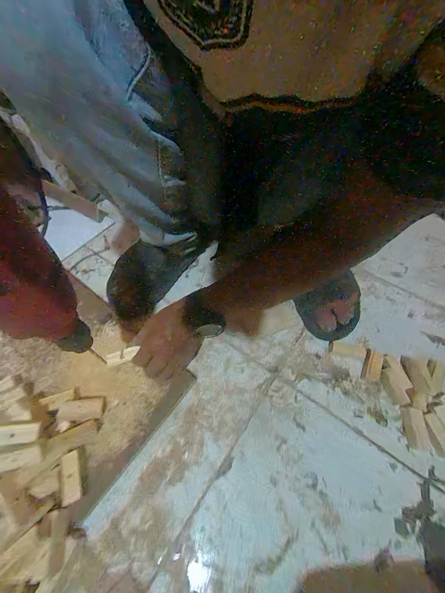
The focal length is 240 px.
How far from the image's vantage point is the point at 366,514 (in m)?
0.29

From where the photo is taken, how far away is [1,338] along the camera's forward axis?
15.88 inches

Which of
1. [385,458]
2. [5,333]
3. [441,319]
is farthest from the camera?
[441,319]

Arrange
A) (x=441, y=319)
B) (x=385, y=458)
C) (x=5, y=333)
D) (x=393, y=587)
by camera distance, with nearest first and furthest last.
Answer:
(x=393, y=587)
(x=385, y=458)
(x=5, y=333)
(x=441, y=319)

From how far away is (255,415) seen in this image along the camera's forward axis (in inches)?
13.85

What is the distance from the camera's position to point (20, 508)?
0.26 meters

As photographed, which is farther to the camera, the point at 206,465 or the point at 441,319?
the point at 441,319

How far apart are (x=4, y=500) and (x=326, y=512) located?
0.36 meters

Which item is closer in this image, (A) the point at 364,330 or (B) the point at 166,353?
(B) the point at 166,353

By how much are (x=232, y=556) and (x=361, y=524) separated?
15.9 cm

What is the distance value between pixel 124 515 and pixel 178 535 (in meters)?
0.07

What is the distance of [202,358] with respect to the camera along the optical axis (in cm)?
39.7

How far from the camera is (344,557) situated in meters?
0.28

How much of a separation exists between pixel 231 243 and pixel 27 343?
37.3 centimetres

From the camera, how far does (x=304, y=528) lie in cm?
28.8

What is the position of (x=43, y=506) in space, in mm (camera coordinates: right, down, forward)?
(-202, 237, 271)

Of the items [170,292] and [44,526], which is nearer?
[44,526]

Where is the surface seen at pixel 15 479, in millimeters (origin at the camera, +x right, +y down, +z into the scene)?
(-230, 204, 267)

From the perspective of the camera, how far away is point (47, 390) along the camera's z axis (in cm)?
35.9

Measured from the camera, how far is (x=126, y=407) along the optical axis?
1.132ft

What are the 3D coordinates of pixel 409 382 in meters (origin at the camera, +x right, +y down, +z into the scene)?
(0.280, 0.130, 0.360)

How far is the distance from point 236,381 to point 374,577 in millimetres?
254

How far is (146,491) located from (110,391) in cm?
13.8
